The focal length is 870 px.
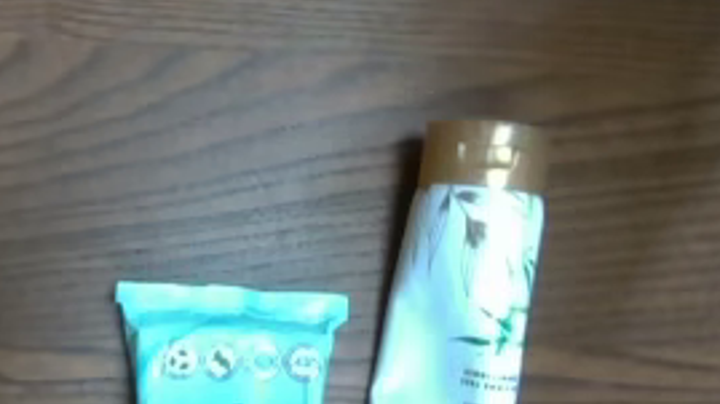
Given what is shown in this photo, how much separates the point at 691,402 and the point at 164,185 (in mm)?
242

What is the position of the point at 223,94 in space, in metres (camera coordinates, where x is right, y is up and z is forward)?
(-0.056, 0.043, 0.352)

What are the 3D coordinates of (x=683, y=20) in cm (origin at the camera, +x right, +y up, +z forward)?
(14.2, 8.0, 41.8)

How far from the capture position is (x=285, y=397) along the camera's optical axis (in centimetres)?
31.5

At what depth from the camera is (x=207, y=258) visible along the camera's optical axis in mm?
340

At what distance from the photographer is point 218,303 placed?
32.1cm

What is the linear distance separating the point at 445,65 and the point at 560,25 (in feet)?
0.188

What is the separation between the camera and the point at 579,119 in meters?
0.395

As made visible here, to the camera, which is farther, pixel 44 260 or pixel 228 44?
pixel 228 44

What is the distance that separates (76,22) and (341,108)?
0.113 metres

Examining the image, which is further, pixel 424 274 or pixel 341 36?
pixel 341 36

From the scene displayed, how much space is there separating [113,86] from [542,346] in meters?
0.206

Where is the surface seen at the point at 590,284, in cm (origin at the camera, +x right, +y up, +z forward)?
(9.6, -3.6, 38.4)

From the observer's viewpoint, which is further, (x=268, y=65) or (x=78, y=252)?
(x=268, y=65)

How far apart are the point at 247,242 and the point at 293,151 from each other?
0.042m

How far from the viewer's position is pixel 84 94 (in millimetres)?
336

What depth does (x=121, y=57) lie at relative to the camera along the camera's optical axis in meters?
0.343

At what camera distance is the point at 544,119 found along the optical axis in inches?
15.37

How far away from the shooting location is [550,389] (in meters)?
0.372

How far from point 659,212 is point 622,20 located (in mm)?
87

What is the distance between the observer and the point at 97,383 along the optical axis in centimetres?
32.0
